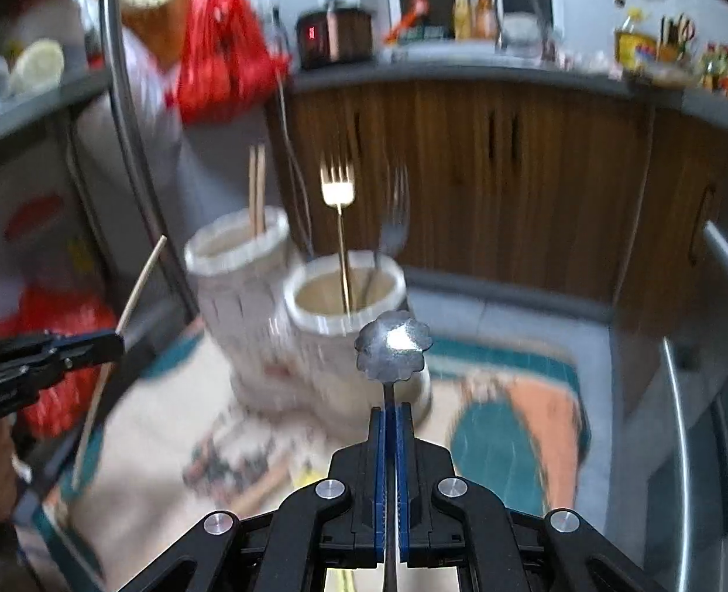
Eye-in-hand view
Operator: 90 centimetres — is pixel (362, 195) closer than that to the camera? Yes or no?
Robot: no
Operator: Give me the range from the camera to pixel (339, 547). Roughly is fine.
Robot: roughly 6 centimetres
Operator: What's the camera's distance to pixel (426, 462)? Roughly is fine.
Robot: roughly 9 centimetres
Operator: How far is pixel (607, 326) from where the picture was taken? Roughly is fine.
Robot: roughly 102 centimetres
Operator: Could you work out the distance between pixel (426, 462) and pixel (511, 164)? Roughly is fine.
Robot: roughly 100 centimetres
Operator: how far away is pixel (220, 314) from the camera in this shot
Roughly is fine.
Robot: roughly 24 centimetres
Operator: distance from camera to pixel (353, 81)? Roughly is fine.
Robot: roughly 95 centimetres
